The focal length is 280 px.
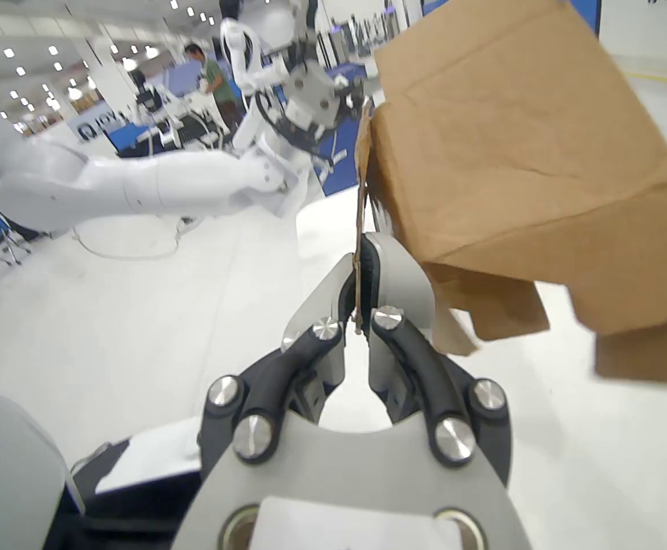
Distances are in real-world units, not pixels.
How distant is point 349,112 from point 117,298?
2.487 m

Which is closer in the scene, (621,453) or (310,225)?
(621,453)

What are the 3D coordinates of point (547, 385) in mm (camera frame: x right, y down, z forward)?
(204, 106, 253)

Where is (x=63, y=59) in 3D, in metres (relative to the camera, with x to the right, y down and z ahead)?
(-4.612, -3.605, 4.081)

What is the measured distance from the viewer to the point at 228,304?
5.563 ft

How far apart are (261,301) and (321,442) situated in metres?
1.618

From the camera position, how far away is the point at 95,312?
2.081 m

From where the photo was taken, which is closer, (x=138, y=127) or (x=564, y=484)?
(x=564, y=484)

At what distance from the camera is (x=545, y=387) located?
9.97 inches

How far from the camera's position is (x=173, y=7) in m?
4.358

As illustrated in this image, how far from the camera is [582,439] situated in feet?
0.712

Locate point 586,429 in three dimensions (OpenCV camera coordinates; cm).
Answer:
(21.5, 13.3, 22.0)

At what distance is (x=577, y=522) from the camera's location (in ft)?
0.606

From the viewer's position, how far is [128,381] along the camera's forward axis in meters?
1.483

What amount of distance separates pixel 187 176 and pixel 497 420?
0.416 m

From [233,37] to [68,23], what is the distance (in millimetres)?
4916

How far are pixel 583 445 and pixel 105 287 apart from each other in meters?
3.011

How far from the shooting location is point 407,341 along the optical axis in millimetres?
80

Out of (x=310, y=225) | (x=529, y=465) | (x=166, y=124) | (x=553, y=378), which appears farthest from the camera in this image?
(x=166, y=124)

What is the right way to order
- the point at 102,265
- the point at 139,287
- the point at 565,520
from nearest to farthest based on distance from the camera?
1. the point at 565,520
2. the point at 139,287
3. the point at 102,265

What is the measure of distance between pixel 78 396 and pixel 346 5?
6.832 meters

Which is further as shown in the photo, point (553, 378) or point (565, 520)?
point (553, 378)

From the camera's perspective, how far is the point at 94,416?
4.537 feet
